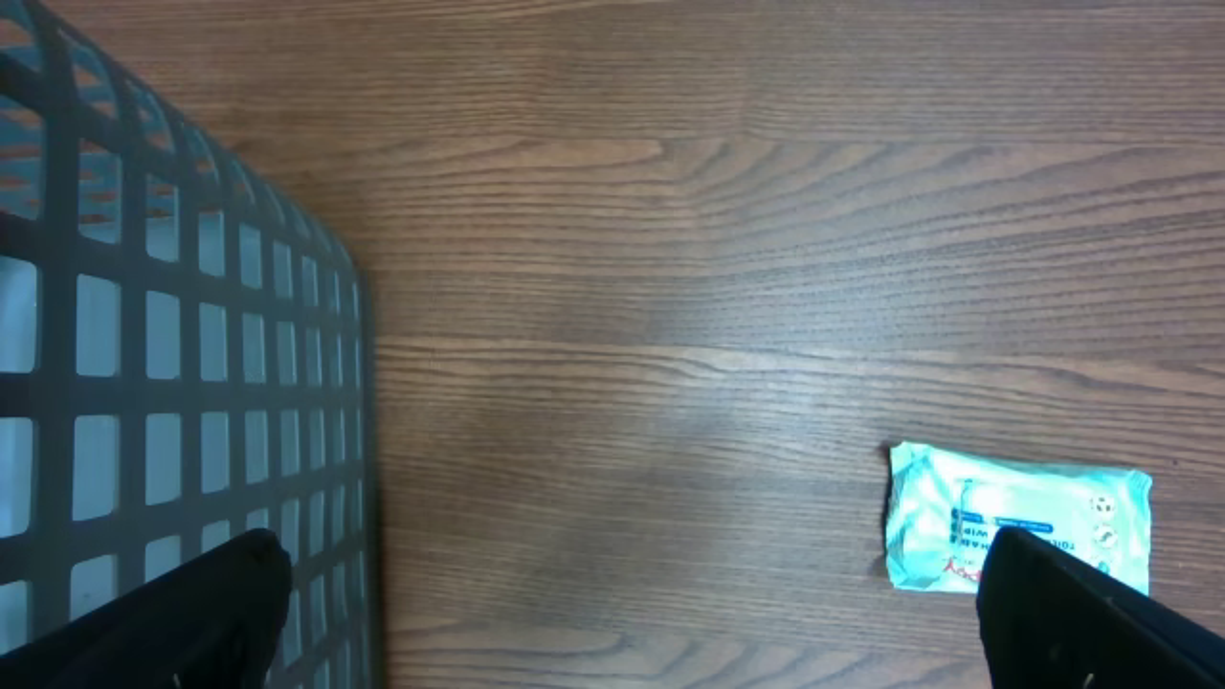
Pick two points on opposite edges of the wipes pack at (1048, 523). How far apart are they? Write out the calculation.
Physical size ≈ 12.6 cm
Endpoints: (887, 515), (1149, 529)
Size in pixels = √((1149 - 887)² + (529 - 515)²) = 262 px
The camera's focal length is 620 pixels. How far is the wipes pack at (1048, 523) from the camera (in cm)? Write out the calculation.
Depth = focal length × physical size / size in pixels = 620 × 12.6 / 262 = 29.8 cm
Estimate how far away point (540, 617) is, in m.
0.35
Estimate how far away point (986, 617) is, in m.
0.08
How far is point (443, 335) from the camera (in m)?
0.37
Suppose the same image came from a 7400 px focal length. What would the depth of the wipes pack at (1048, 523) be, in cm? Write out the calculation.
Depth = focal length × physical size / size in pixels = 7400 × 12.6 / 262 = 355.9 cm
